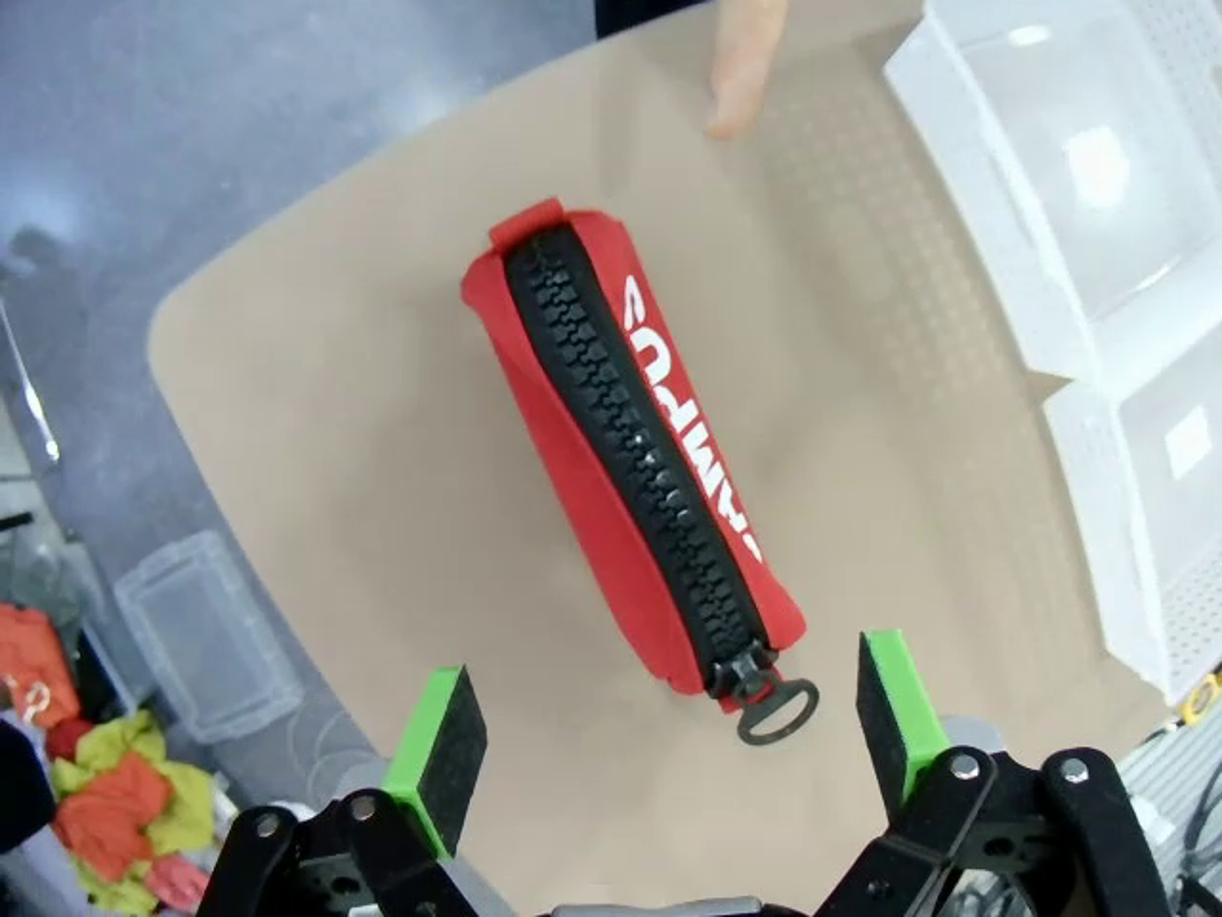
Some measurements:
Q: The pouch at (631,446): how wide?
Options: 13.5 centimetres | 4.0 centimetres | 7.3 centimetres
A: 7.3 centimetres
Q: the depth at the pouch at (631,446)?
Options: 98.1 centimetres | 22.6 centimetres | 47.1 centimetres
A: 22.6 centimetres
